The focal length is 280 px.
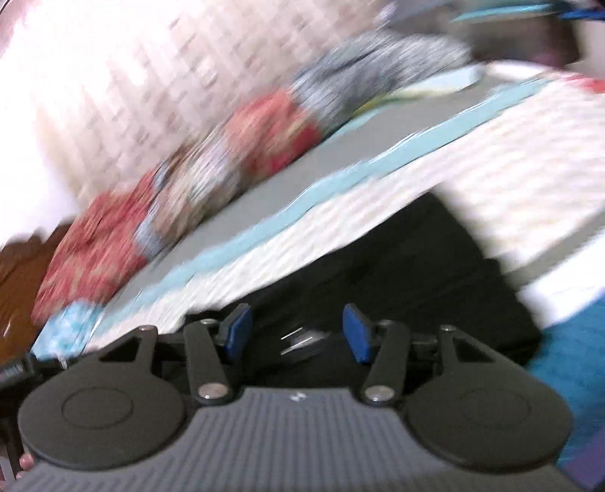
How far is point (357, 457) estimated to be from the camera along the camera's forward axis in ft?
0.13

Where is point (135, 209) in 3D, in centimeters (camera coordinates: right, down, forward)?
(-70.8, -17.2, 104.1)

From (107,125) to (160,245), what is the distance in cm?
92.3

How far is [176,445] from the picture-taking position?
0.04m

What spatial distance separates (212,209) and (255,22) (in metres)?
0.93

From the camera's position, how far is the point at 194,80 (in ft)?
3.59

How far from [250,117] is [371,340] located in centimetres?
78.4

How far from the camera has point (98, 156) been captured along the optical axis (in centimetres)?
119.8

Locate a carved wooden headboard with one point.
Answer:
(15, 273)

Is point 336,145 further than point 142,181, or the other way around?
point 142,181

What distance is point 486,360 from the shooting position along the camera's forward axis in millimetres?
65

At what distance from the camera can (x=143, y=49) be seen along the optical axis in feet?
3.13

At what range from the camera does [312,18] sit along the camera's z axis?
0.96m

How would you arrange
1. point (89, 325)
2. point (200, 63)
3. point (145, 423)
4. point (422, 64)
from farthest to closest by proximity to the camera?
point (200, 63), point (89, 325), point (422, 64), point (145, 423)

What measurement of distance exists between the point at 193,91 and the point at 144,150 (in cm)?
40.0

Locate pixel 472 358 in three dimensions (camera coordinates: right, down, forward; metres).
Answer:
(0.051, 0.032, 0.070)

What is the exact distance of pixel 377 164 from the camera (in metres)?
0.45

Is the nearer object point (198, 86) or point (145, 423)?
point (145, 423)
